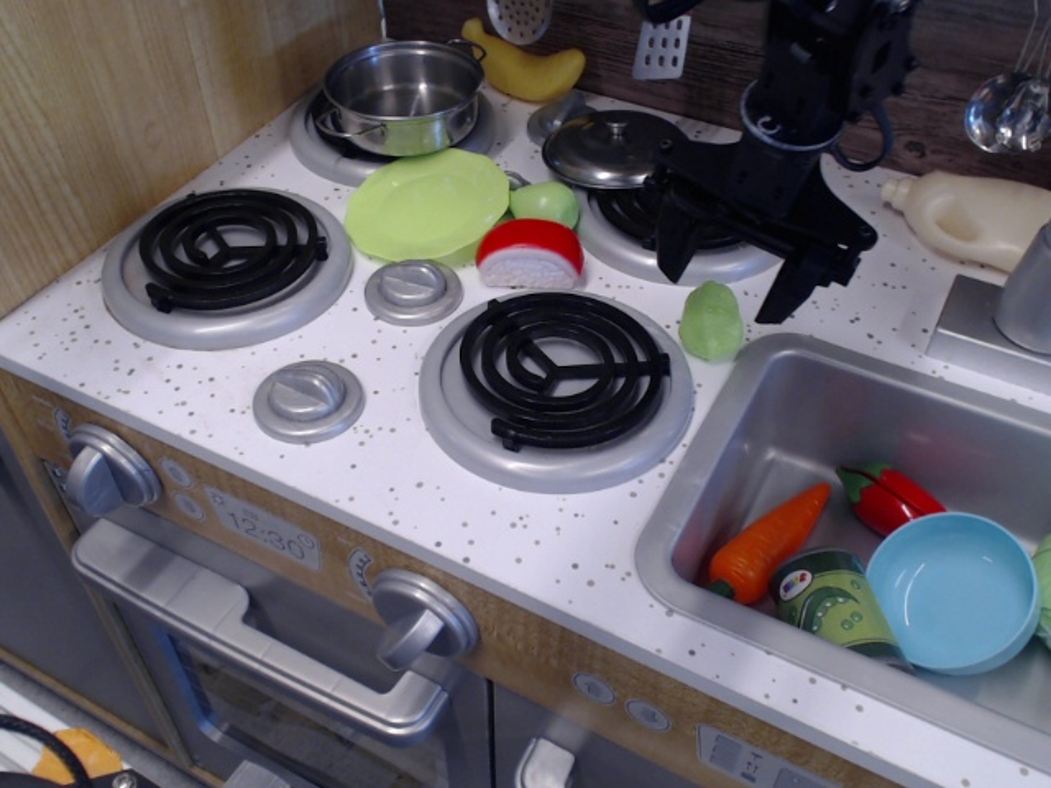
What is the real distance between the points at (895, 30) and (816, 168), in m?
0.10
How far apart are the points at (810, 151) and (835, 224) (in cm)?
5.0
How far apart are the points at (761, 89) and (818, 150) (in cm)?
3.2
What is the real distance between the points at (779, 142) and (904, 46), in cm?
5.3
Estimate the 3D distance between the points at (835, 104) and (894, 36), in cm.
3.5
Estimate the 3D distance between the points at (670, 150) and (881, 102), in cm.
9.1
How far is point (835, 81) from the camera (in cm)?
35.4
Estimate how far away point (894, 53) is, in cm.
34.9
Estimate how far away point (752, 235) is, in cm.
44.2
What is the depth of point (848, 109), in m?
0.36
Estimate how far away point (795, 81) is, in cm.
36.3
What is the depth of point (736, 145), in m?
0.44
